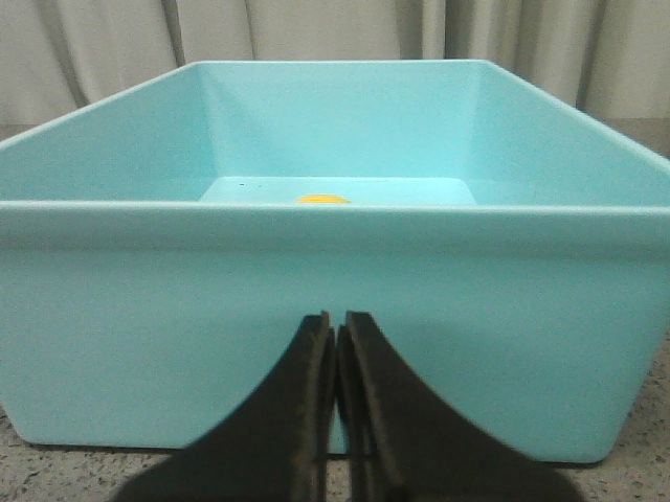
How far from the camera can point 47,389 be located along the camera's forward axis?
0.169 metres

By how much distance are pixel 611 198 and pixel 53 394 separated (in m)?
0.209

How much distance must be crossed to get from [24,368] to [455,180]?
34.8 centimetres

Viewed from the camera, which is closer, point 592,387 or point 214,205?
point 214,205

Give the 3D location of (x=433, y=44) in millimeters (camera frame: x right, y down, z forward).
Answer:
(117, -220, 618)

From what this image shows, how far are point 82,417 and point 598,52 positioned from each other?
70.0cm

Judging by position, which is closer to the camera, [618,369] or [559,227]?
[559,227]

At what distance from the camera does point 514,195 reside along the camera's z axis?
30.9 cm

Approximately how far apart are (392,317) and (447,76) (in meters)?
0.304

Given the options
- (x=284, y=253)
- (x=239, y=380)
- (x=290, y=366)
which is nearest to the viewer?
(x=290, y=366)

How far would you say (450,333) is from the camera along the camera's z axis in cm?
15.3

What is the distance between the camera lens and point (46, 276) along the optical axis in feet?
0.485

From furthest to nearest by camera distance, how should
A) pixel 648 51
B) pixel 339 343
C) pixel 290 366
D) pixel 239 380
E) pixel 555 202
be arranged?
pixel 648 51
pixel 555 202
pixel 239 380
pixel 339 343
pixel 290 366

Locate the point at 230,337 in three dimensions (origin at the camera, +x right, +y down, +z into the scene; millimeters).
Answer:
(-32, 33, 157)

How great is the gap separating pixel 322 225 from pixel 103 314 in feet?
0.238

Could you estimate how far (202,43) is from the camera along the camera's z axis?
1.958 ft

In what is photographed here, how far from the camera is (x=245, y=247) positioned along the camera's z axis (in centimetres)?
14.1

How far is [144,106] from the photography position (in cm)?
29.8

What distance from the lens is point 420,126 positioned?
1.393ft

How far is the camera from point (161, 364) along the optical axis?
0.162 metres

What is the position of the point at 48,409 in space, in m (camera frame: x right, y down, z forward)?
(-0.096, 0.061, 0.174)

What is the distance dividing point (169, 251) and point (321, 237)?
0.140 ft

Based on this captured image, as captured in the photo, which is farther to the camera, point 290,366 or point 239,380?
point 239,380
